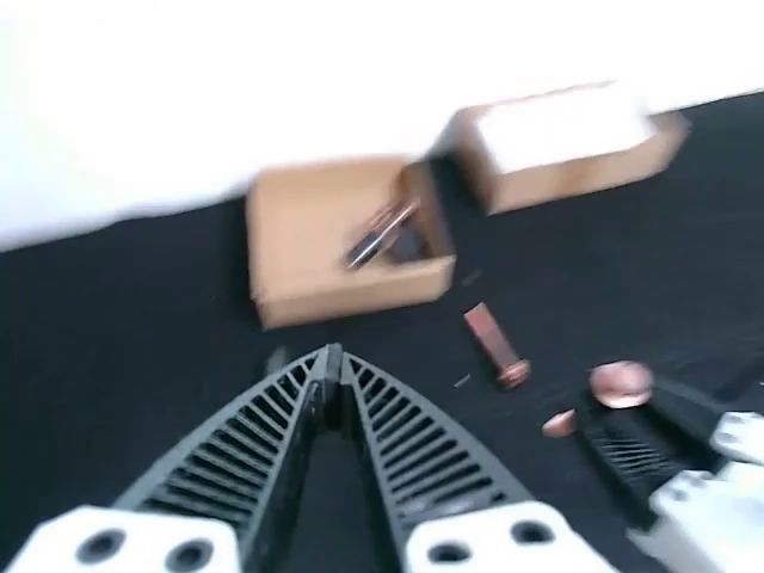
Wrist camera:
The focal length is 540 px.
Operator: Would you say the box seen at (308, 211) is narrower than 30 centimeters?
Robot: Yep.
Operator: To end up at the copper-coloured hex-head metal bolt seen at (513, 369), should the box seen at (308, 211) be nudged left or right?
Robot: Right.
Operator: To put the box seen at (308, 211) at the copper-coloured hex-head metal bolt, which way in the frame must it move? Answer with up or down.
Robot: Down.
